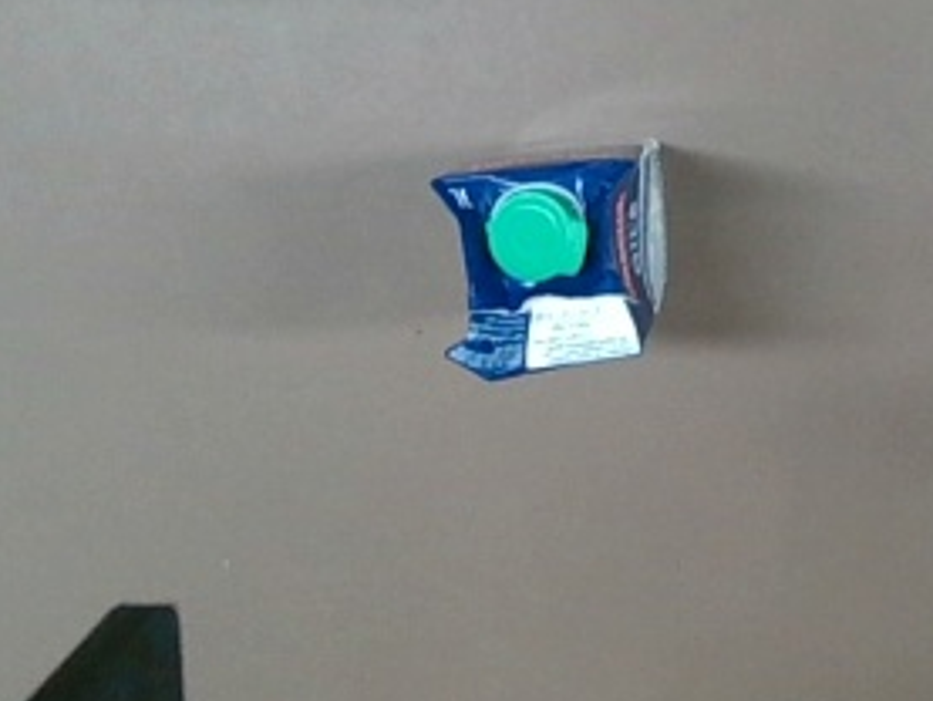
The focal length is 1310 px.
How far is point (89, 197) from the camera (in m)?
0.650
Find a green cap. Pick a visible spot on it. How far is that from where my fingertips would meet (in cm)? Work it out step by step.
Where the fingertips would meet: at (568, 690), depth ≈ 16.4 cm
Green cap: at (540, 224), depth ≈ 44.0 cm
Forward = object depth − fingertip depth = 44.0 − 16.4 = 27.6 cm
Right of the fingertips ≈ -2.7 cm
Down from the fingertips ≈ -5.3 cm
Total distance = √(forward² + right² + down²) = √(27.6² + (-2.7)² + (-5.3)²) = 28.2 cm
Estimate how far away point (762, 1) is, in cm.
63.2
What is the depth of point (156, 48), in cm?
64.3
